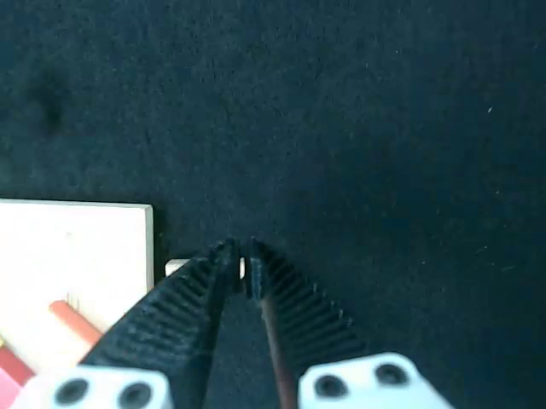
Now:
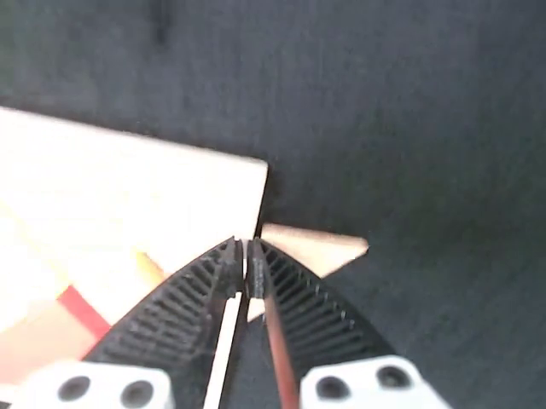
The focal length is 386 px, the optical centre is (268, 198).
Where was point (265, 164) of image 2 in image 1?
[151, 208]
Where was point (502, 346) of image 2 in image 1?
[405, 346]
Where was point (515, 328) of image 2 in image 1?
[410, 325]
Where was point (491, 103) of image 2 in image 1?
[316, 133]
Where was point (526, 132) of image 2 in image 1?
[350, 150]
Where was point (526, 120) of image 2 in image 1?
[347, 141]
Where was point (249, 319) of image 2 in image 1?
hidden
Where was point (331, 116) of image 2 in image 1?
[198, 162]
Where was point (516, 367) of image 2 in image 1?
[428, 367]
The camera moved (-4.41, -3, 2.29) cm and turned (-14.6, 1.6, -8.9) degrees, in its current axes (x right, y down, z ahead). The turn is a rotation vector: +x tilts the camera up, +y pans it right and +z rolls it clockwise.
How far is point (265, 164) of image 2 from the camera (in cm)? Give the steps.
Same point in image 1: (151, 208)
Lens distortion: small
Without the rotation = (151, 208) rotated by (14.6, -1.6, 8.9) degrees = (143, 88)
Disparity in x = 143 - 265 = -122 px
Pixels from centre = 143 - 268 = -125 px
Depth = (focal length * move right - pixels from centre * move ahead) / disparity = (386 * (-4.41) - (-125) * 2.29) / (-122) = (-1702.26 - (-286.25)) / (-122) = -1416.01 / (-122) = 11.6 cm
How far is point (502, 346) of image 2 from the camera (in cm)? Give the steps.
Same point in image 1: (405, 346)
Lens distortion: small
Without the rotation = (405, 346) rotated by (14.6, -1.6, 8.9) degrees = (369, 257)
Disparity in x = 369 - 502 = -133 px
Pixels from centre = 369 - 268 = 101 px
Depth = (focal length * move right - pixels from centre * move ahead) / disparity = (386 * (-4.41) - 101 * 2.29) / (-133) = (-1702.26 - 231.29) / (-133) = -1933.55 / (-133) = 14.5 cm
